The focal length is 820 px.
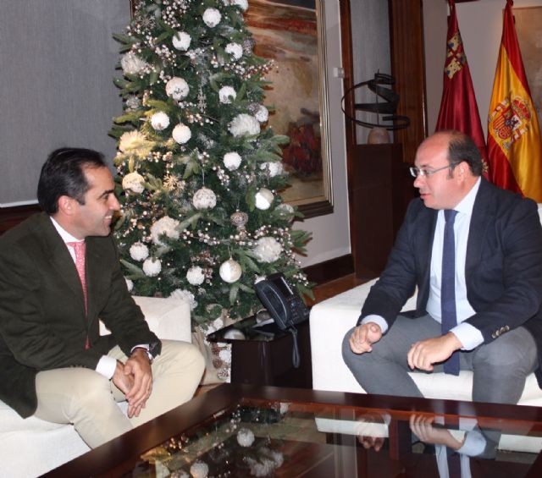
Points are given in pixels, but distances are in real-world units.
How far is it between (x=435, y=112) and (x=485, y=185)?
621 centimetres

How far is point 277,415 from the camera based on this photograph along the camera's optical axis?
2342 millimetres

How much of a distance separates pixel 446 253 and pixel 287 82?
392 centimetres

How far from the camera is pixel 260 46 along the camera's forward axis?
249 inches

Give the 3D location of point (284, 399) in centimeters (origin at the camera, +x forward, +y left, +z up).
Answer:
(242, -4, -48)

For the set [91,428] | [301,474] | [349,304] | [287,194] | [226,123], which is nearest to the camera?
[301,474]

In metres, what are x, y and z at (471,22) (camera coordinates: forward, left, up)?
(8.98, -2.20, 2.38)

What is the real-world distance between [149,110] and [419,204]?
6.20 feet

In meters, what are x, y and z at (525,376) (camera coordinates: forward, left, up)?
(2.75, -0.85, -0.46)

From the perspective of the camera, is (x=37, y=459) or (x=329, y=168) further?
(x=329, y=168)

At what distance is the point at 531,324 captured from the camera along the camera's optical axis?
2.87m

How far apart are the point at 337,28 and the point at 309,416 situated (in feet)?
18.9

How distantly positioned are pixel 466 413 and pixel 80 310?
1.38 metres

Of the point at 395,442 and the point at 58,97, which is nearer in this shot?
the point at 395,442

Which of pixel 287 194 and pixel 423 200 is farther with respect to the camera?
pixel 287 194

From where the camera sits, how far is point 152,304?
3.43 meters

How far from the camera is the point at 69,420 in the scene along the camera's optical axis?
8.64 feet

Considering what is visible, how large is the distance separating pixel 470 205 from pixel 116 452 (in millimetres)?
1591

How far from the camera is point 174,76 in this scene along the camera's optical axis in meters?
4.44

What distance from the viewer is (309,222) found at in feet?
23.0

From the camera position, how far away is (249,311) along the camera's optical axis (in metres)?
4.51

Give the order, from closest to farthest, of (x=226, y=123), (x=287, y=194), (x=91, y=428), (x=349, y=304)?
1. (x=91, y=428)
2. (x=349, y=304)
3. (x=226, y=123)
4. (x=287, y=194)

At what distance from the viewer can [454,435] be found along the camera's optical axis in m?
2.11
